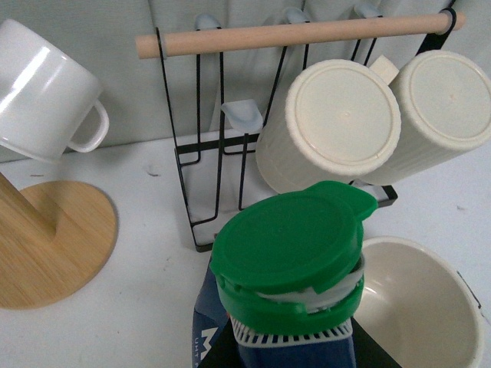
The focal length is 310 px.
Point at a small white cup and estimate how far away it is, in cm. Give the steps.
Pixel: (46, 100)
Endpoints: (54, 46), (54, 159)
Size in pixels = 159 - 46 = 113 px
Actual size ≈ 7.3 cm
Depth = focal length · actual size / size in pixels = 310 · 7.3 / 113 = 20.0 cm
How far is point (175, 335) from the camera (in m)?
0.248
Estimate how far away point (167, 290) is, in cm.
26.8
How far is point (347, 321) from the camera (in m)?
0.062
